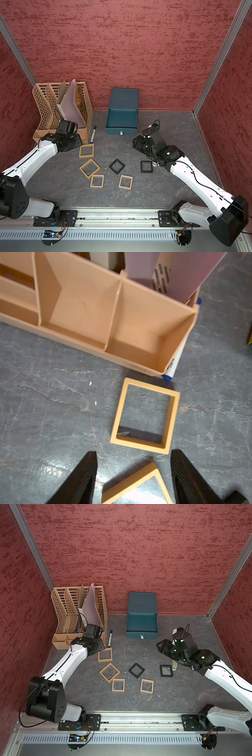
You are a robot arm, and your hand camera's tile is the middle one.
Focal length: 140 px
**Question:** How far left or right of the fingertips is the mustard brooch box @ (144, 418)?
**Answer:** Right: 0.017 metres.

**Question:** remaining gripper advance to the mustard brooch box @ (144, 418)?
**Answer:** 0.114 metres.

